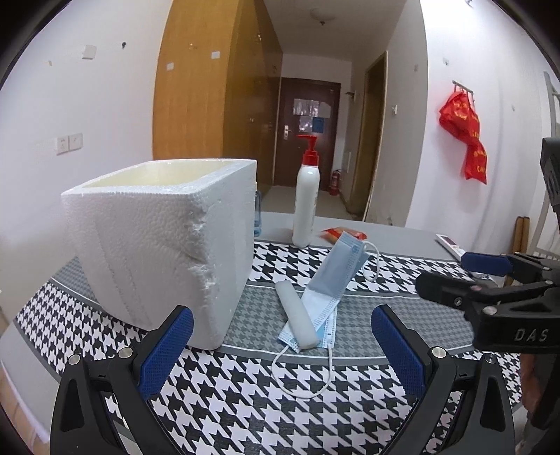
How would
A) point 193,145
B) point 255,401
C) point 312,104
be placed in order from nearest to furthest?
point 255,401
point 193,145
point 312,104

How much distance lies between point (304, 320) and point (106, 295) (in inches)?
8.93

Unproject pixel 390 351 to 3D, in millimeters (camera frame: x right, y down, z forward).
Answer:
(51, 51, 83)

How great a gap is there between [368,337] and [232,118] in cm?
157.9

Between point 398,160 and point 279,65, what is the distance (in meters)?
2.772

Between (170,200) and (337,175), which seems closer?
(170,200)

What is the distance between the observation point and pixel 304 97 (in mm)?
3106

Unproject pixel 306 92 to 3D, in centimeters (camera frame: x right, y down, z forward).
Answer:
(42.0, -262.5, 305.6)

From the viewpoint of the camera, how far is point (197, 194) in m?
0.121

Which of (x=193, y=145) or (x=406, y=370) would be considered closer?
(x=406, y=370)

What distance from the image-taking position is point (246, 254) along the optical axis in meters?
0.279

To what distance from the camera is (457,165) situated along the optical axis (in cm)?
102.2

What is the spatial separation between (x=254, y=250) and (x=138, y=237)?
0.831 feet

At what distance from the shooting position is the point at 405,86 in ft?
3.664

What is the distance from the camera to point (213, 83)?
42.14 inches

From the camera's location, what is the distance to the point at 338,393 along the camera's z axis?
0.160 m

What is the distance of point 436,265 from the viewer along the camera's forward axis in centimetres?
37.0
